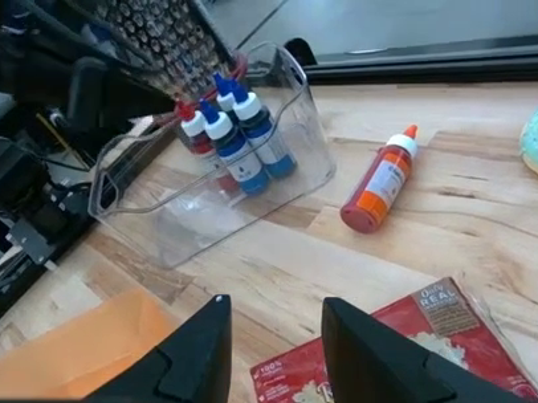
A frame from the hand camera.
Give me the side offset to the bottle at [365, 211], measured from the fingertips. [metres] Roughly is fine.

0.09 m to the right

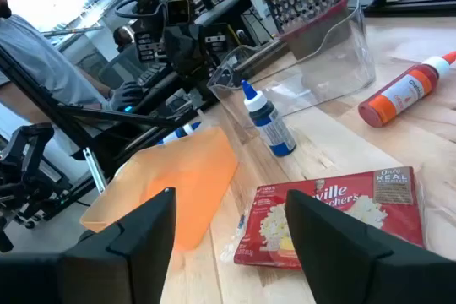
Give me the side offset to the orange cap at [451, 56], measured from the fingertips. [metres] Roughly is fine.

0.27 m to the right

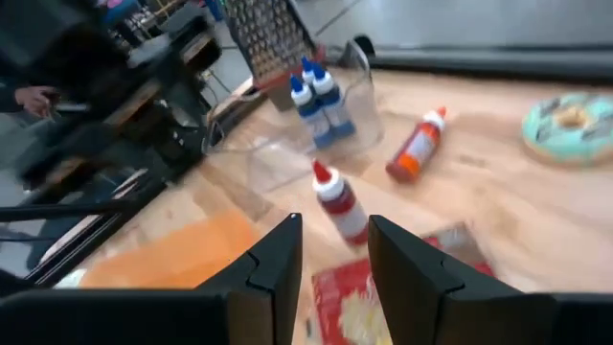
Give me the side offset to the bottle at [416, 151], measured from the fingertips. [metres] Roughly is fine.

0.12 m to the right

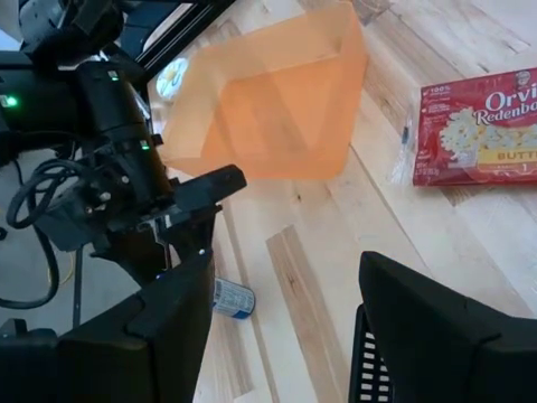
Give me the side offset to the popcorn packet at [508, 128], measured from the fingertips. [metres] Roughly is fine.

0.20 m to the right

